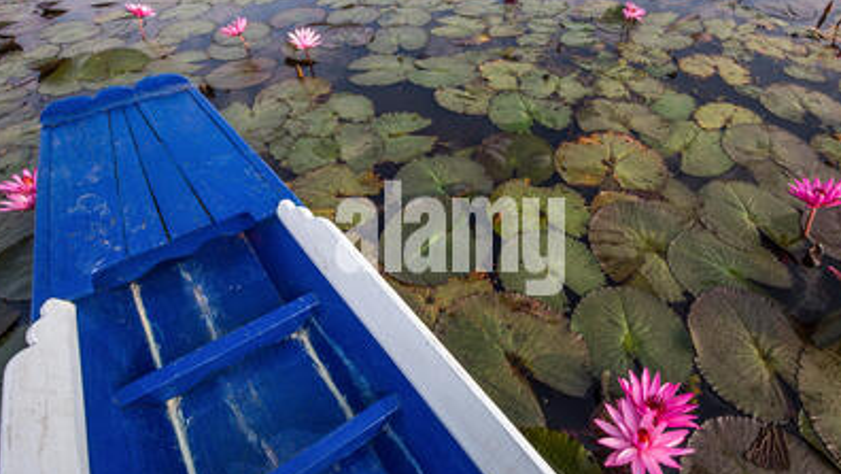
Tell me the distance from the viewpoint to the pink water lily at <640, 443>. about 76.2 centimeters
